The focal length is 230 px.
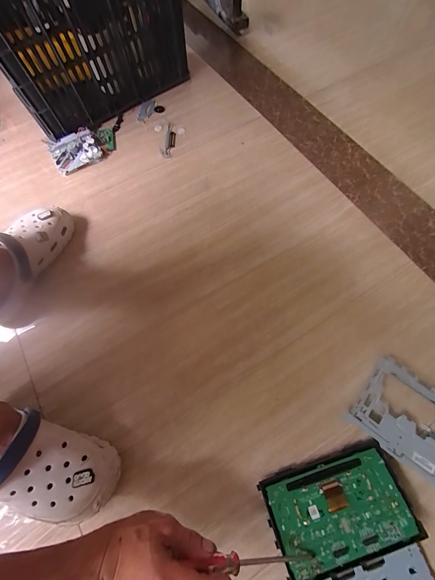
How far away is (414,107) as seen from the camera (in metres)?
0.656

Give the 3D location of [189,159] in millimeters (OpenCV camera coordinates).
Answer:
(-75, -344, 611)

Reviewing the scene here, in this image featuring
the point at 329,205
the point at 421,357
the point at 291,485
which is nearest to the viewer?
the point at 291,485

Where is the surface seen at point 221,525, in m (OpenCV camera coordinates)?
(0.007, 0.372, 0.365)

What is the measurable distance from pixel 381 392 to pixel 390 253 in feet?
0.975

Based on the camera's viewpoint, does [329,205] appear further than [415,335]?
Yes

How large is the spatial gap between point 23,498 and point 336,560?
441 mm

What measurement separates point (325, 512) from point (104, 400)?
1.293 ft

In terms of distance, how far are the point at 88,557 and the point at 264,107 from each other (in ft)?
3.180

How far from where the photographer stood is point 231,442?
1.287 feet

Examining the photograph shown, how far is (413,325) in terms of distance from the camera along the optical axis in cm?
45.9

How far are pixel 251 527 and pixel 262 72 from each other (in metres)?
1.086

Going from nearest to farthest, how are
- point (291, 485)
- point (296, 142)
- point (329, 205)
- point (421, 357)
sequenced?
point (291, 485) → point (421, 357) → point (329, 205) → point (296, 142)

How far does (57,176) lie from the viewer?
602 mm

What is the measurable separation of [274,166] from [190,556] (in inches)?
28.70

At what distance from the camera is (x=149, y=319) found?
477mm

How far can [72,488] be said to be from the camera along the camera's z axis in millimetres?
334

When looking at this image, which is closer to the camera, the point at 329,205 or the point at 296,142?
the point at 329,205

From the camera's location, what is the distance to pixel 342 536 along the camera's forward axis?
0.328 m

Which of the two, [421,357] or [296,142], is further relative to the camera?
[296,142]

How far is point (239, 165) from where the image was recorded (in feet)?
1.963

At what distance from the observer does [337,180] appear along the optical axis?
22.84 inches

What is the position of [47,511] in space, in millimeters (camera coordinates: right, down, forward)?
(-240, 314, 328)
